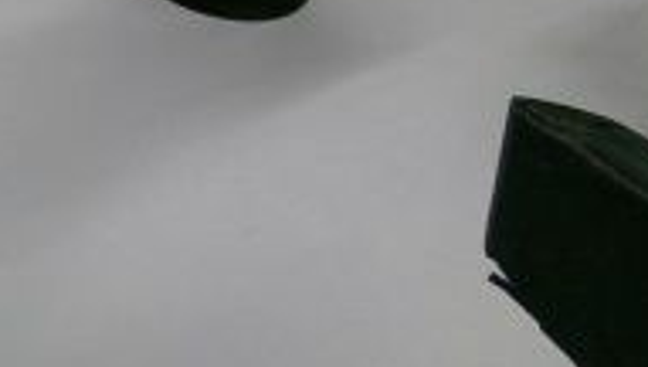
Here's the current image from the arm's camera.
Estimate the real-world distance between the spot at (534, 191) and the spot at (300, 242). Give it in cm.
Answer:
About 13 centimeters.
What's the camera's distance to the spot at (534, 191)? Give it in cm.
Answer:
Its depth is about 10 centimeters.
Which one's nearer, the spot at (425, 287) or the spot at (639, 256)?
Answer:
The spot at (639, 256), by the look of it.
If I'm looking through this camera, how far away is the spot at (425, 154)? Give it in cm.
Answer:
Its depth is about 28 centimeters.
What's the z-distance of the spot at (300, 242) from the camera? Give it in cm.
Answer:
The depth is 23 centimeters.
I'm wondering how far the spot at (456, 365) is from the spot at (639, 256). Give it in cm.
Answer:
About 14 centimeters, straight-line.
